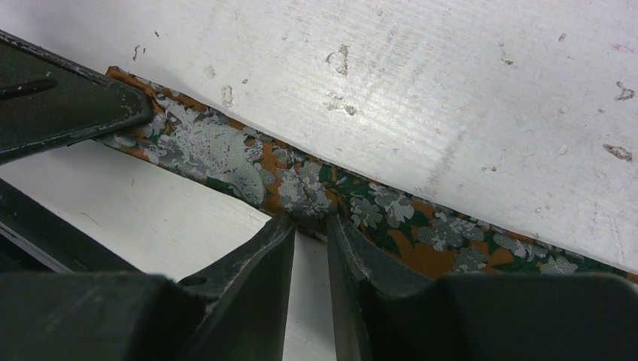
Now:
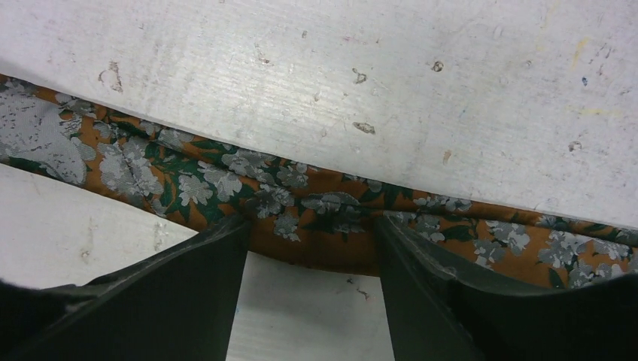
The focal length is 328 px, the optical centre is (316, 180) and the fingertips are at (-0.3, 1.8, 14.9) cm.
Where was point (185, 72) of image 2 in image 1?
[416, 63]
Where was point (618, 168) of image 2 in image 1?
out of view
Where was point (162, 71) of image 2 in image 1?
[392, 59]
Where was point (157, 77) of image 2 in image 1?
[385, 65]
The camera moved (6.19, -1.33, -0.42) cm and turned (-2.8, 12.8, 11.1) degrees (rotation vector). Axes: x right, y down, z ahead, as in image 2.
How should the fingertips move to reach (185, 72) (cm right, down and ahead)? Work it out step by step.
In image 1: (416, 63)
Lens distortion: small
With the camera's turn undone = (416, 63) rotated by (2.8, -12.8, -11.1) degrees = (316, 39)
Shift in x = 316 - 185 = 131 px
Pixels from centre = 316 - 316 = 0 px
Depth = (focal length * move right - pixels from centre * move ahead) / shift = (328 * 6.19 - 0 * (-0.42)) / 131 = (2030.32 - 0) / 131 = 2030.32 / 131 = 15.5 cm
Right of the camera = (x - centre x) * depth / focal length = (185 - 316) * 15.5 / 328 = -6.2 cm
Down from the camera = (y - centre y) * depth / focal length = (72 - 180) * 15.5 / 328 = -5.1 cm
Offset = (right, down, depth) - fingertips = (-6.2, -5.1, 15.5) - (-0.3, 1.8, 14.9) = (-5.9, -6.9, 0.6) cm
Would closing now pinch that exact spot? no
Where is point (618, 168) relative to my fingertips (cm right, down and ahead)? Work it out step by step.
In image 1: out of view, so can't triangulate
Depth by eye: about 15.8 cm
Right of the camera: about 14.8 cm
Down from the camera: about -0.6 cm
Offset = (right, down, depth) - fingertips = (14.8, -0.6, 15.8) - (-0.3, 1.8, 14.9) = (15.1, -2.4, 0.9) cm
Would closing now pinch that exact spot? no
